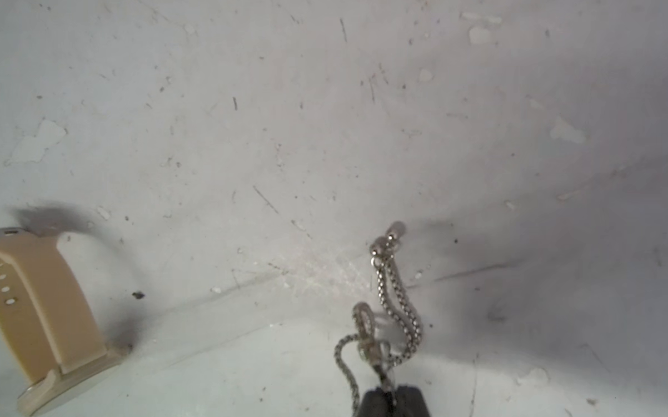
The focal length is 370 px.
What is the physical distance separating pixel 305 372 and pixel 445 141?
9.7 centimetres

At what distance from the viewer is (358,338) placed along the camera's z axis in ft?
0.444

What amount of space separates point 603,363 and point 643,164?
58 millimetres

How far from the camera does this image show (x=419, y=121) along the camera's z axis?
0.370 ft

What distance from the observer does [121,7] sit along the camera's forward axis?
147 millimetres

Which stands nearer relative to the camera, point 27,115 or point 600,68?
point 600,68

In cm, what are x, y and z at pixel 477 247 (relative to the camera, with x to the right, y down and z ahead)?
(4.6, 1.1, 11.4)

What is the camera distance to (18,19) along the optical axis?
167 millimetres

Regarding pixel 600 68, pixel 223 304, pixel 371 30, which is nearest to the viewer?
pixel 600 68

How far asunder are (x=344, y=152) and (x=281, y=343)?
0.074 m

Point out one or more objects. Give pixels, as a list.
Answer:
- chain (405,315)

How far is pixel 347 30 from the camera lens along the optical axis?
0.116m

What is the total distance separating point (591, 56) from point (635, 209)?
1.66 inches

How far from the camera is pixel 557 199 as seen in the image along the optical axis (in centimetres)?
10.2

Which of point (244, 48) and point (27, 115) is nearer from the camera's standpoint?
point (244, 48)

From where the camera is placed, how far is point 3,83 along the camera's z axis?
17.7 cm

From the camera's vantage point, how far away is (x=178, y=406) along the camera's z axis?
178mm

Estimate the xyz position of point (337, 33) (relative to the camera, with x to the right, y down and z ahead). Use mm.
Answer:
(2, -52, 117)
